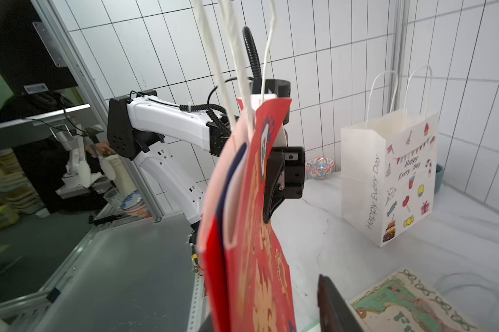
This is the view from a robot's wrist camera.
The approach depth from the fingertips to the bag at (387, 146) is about 31.8 cm.
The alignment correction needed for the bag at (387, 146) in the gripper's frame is 21.2 cm right and 4.4 cm down.
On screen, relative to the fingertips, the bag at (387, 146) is higher.
